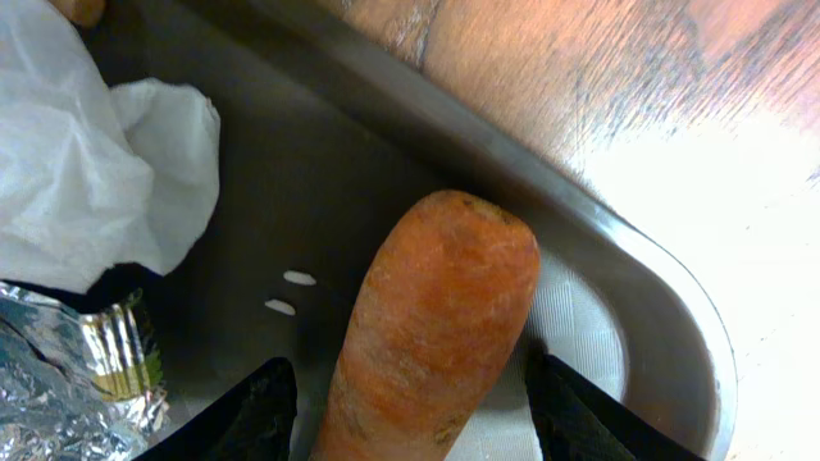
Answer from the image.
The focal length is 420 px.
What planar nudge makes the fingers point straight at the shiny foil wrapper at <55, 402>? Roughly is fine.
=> left: 88mm; down: 11mm
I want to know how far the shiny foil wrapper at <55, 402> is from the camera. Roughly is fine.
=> 103mm
